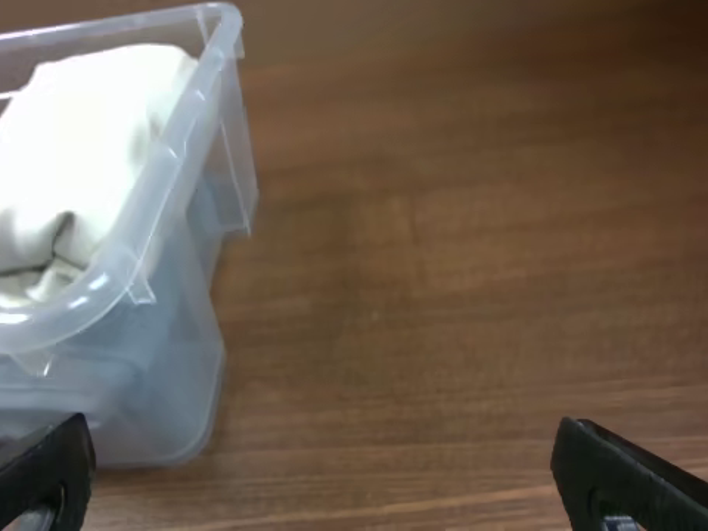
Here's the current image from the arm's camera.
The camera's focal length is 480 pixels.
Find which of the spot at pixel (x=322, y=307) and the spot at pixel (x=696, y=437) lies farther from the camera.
The spot at pixel (x=322, y=307) sits farther back.
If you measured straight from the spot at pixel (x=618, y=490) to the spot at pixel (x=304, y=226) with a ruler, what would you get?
~0.298 m
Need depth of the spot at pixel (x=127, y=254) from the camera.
Looks like 0.151 m.
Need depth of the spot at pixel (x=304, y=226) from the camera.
About 0.357 m from the camera.
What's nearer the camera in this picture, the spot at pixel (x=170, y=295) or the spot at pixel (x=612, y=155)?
That's the spot at pixel (x=170, y=295).
